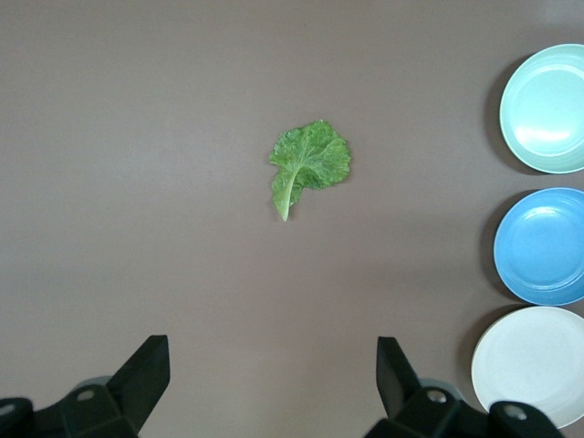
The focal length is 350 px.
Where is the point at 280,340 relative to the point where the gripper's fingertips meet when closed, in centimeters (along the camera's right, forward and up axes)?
(-1.5, 46.2, -14.7)

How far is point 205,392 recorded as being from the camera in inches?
25.19

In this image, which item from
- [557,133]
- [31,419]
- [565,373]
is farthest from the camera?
[565,373]

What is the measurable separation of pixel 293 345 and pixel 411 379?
1.770 ft

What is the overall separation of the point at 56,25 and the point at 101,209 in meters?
0.311

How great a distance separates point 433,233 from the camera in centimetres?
60.1

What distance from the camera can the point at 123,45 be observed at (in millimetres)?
581

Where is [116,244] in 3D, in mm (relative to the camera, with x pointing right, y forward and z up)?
(-312, 616, -37)

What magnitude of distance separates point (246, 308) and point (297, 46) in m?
0.452

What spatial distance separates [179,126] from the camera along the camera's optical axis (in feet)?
1.944

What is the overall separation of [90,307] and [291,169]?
0.435 metres

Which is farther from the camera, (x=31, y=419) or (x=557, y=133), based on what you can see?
(x=557, y=133)

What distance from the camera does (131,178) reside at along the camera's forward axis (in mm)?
603

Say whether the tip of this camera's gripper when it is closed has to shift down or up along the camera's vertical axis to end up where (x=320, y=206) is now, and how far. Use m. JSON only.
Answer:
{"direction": "up", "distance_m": 0.090}

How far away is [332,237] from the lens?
1.987 ft

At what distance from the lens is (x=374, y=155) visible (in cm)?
59.0

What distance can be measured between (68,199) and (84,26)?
288mm

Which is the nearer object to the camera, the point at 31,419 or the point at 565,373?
the point at 31,419

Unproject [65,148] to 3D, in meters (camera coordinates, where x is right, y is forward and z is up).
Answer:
(-0.393, 0.600, 0.128)

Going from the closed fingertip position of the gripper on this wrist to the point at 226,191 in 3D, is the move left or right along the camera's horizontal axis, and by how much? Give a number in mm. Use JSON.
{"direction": "left", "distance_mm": 105}

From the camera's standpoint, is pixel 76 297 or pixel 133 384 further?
pixel 76 297

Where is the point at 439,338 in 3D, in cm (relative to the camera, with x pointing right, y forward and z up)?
(25.4, 62.0, -20.5)

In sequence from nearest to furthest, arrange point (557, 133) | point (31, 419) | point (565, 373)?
point (31, 419)
point (557, 133)
point (565, 373)

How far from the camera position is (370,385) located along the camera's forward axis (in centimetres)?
63.1

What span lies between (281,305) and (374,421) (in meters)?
0.274

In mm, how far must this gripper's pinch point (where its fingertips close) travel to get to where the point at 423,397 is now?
78

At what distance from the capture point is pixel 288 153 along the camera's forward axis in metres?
0.586
